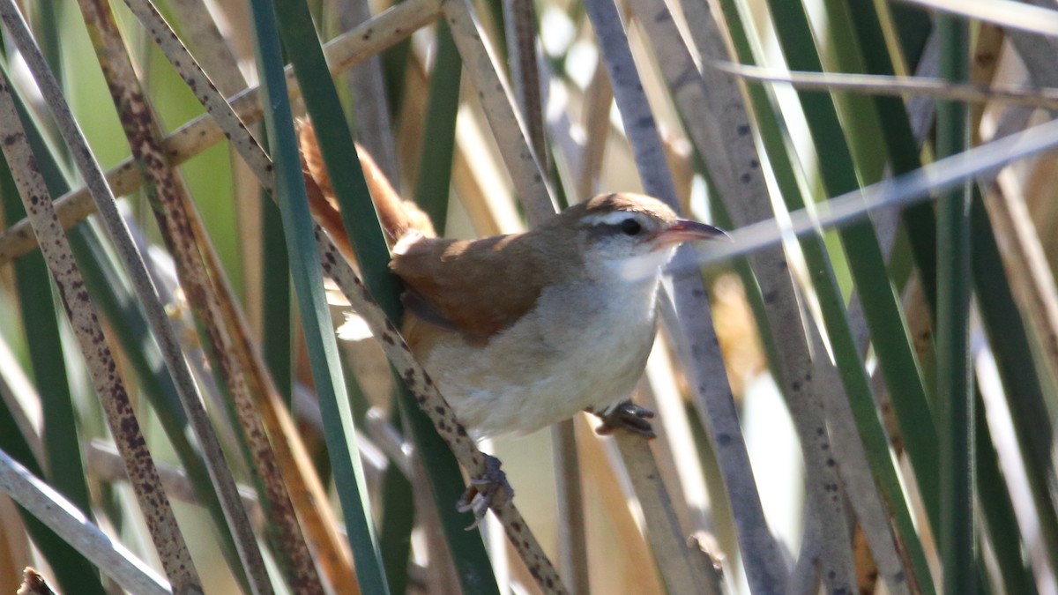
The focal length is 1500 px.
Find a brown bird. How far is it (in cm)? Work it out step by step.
Location: (529, 304)
Opposite edges: (313, 209), (652, 338)
Size in pixels = √((652 - 313)² + (338 - 209)²) = 363 px
Physical size ≈ 9.0 cm
Distance from the camera = focal length · physical size / size in pixels = 1500 · 9.0 / 363 = 37.2 cm
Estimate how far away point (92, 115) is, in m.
0.436
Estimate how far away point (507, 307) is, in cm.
37.4
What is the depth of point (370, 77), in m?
0.392
